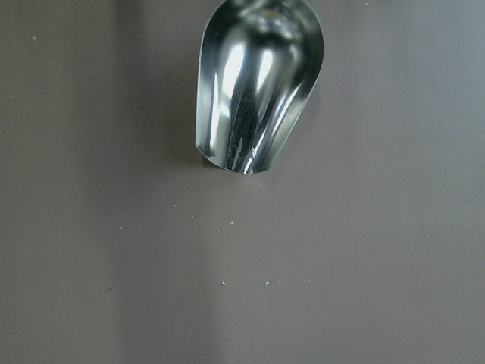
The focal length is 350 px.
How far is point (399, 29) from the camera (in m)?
0.308
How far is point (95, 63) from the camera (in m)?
0.318
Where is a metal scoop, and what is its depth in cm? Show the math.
Position in the image: (261, 52)
Edges: (199, 82), (312, 89)
Size in pixels = √((312 - 199)² + (89 - 82)²) = 113 px
Real size ≈ 9.2 cm
Distance from the camera = focal length × real size / size in pixels = 350 × 9.2 / 113 = 28.5 cm
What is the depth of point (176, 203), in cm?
32.0
